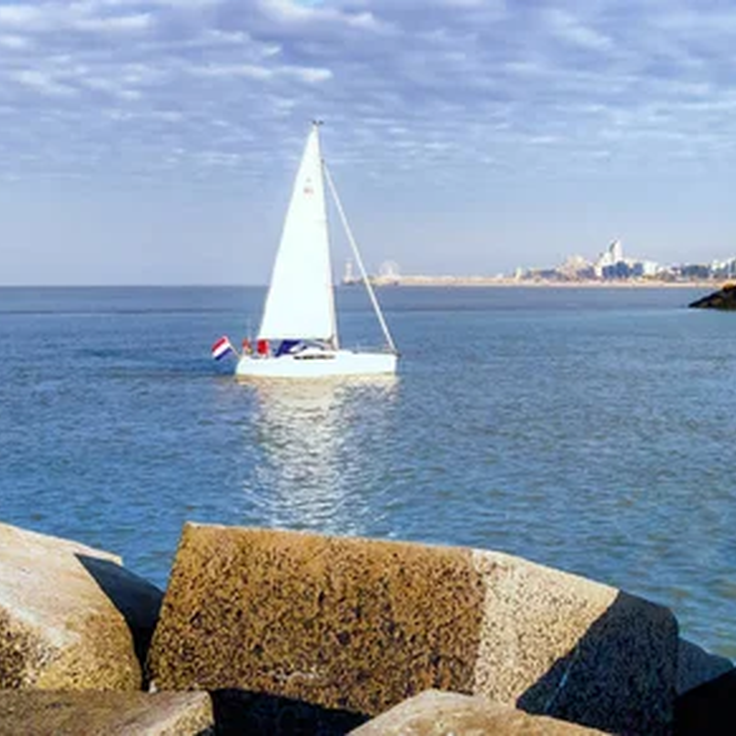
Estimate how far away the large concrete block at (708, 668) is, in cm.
582.0
